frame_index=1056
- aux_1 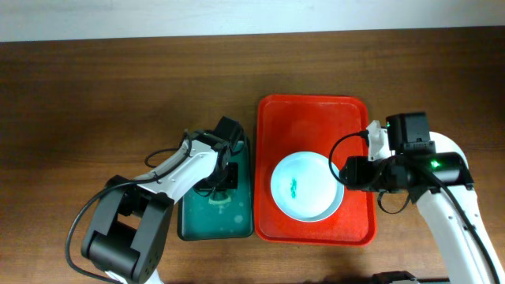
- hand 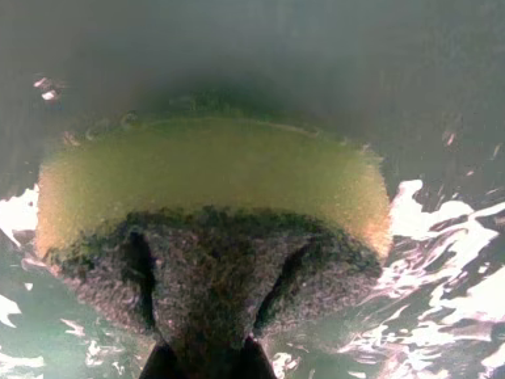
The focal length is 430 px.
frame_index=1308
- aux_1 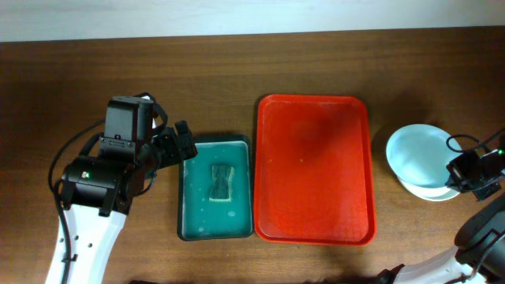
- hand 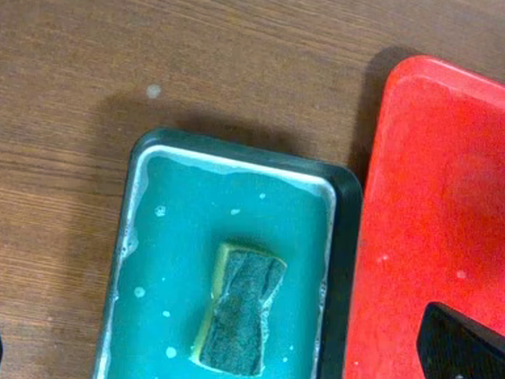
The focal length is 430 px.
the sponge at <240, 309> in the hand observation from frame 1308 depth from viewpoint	33.2 centimetres
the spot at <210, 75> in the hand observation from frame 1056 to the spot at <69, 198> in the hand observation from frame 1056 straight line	3.5 centimetres
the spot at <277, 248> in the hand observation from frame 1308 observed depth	36.3 centimetres
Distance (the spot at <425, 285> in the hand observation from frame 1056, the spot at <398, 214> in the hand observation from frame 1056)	2.0 centimetres
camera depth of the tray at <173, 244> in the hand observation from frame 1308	33.5 centimetres
